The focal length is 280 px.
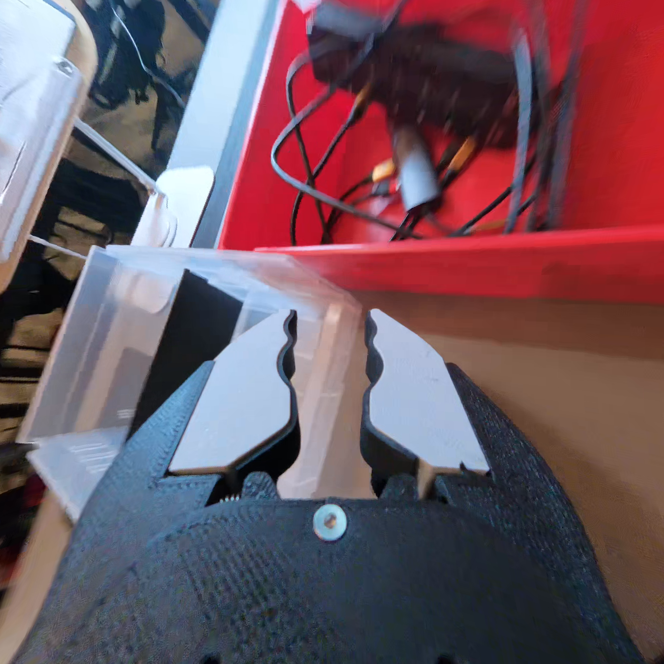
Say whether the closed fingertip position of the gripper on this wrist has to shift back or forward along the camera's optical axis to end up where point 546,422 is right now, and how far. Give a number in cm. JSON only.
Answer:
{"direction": "forward", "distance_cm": 2.7}

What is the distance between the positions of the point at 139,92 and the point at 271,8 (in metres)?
1.97

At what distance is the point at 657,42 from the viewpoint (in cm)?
17.8

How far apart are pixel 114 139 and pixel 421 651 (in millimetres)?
3830

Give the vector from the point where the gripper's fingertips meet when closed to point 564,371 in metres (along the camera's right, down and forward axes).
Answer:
(0.144, 0.033, 0.028)

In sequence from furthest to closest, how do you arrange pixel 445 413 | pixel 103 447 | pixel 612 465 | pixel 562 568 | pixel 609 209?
pixel 103 447, pixel 609 209, pixel 612 465, pixel 445 413, pixel 562 568

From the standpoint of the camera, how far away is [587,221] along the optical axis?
179 millimetres

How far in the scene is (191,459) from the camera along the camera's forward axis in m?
0.06

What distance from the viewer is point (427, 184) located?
21.6 cm

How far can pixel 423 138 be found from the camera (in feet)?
0.74

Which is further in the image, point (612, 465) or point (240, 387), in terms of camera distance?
point (612, 465)

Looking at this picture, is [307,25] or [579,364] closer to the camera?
[579,364]

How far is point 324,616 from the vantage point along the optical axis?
4.0 cm

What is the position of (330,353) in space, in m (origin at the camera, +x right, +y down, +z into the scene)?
(-0.001, 0.016, 0.207)

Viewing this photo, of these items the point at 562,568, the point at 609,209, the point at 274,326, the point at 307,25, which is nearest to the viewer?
the point at 562,568

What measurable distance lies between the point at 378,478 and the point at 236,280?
7.87 inches

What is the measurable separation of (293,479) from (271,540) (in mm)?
173

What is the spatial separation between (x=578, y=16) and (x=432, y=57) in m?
0.08

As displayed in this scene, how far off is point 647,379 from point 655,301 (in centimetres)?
4.3

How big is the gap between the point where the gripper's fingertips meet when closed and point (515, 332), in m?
0.13

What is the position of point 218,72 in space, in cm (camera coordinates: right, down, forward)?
(-18.7, -42.8, 45.9)

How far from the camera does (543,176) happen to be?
16.5cm

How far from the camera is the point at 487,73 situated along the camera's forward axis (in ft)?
0.58

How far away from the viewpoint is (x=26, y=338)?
7.331 ft

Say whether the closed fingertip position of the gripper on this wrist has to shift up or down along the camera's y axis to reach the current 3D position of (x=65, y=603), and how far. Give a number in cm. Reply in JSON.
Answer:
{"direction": "down", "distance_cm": 5.1}

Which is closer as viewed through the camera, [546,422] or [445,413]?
[445,413]

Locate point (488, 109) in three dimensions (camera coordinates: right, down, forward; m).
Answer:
(0.108, -0.153, 0.192)
